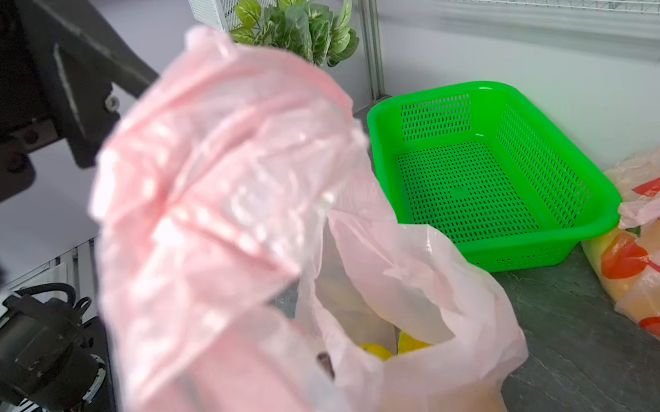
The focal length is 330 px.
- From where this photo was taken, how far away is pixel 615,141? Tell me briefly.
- Depth: 49.8 cm.
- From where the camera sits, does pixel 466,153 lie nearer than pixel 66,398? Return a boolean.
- False
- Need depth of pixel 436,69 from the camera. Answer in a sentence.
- It's 71.5 cm away.
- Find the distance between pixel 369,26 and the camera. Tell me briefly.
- 78.3 cm or so.
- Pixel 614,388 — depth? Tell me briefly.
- 32.7 cm.
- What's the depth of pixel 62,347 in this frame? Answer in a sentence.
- I'd say 36.9 cm.
